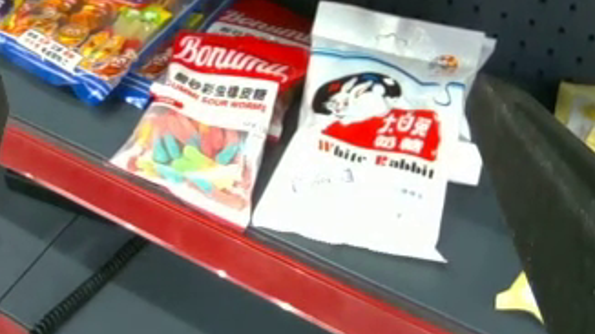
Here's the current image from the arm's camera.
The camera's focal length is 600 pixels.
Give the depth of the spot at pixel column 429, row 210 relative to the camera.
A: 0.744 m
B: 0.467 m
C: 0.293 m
B

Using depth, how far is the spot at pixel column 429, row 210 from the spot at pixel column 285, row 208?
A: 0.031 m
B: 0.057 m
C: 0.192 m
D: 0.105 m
D

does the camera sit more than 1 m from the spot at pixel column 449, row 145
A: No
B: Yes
A

